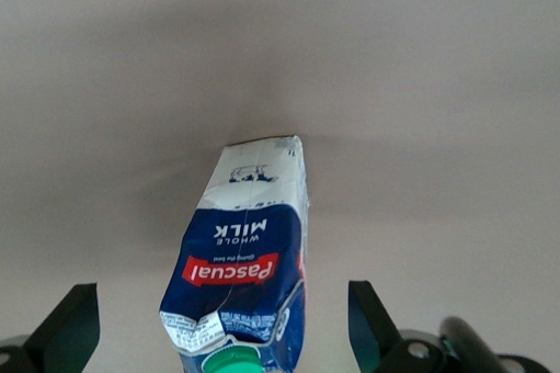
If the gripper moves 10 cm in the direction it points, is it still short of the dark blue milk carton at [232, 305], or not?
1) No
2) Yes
1
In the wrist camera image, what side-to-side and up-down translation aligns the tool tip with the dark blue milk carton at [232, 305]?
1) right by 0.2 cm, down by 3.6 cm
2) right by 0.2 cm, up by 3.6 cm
1
